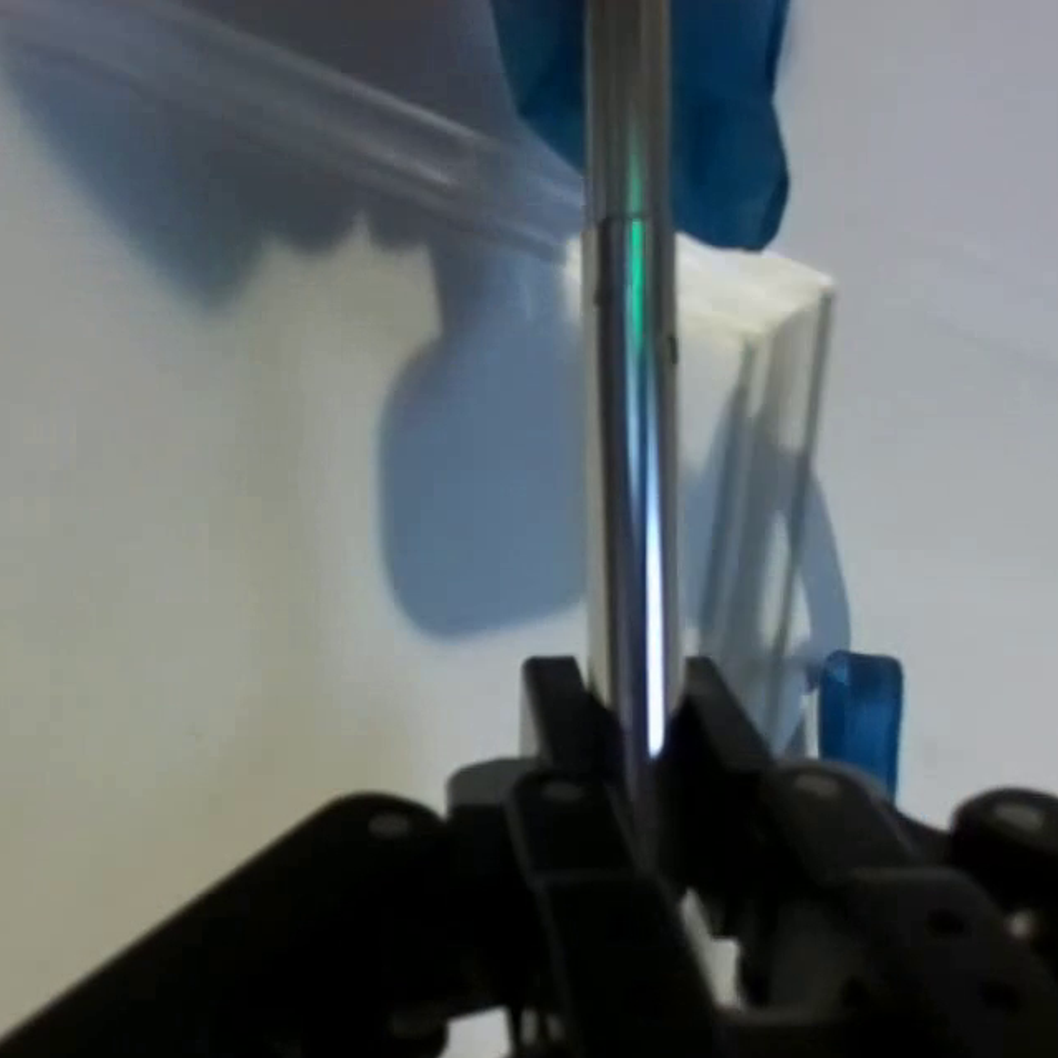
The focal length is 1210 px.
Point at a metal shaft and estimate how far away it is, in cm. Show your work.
Pixel: (633, 578)
Endpoints: (586, 424), (676, 423)
Size in pixels = sqrt((676 - 586)^2 + (424 - 423)^2) = 90 px
Real size: about 1.2 cm
Depth = focal length * real size / size in pixels = 1210 * 1.2 / 90 = 16.1 cm
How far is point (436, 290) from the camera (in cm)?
26.3
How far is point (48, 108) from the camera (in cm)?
24.8
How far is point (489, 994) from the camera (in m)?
0.126
